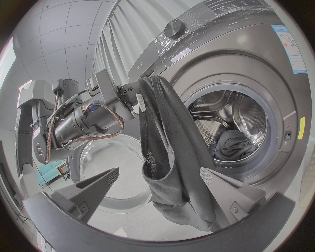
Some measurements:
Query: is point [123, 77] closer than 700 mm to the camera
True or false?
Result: false
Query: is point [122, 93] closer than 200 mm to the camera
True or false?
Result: true
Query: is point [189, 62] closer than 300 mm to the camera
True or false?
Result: true
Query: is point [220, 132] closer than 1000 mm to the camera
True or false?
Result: true
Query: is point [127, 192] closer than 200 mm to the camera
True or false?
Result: false
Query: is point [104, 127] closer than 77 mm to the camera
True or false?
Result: false
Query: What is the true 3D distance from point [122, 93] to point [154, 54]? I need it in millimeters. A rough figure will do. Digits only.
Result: 203
